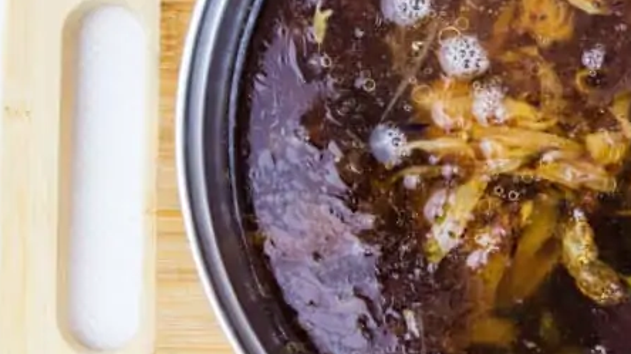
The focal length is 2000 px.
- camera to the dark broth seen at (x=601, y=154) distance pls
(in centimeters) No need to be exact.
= 47
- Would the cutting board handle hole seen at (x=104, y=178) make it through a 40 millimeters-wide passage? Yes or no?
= Yes.
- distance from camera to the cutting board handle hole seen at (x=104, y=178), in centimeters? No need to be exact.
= 54
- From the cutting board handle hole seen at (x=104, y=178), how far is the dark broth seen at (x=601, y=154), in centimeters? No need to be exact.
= 15
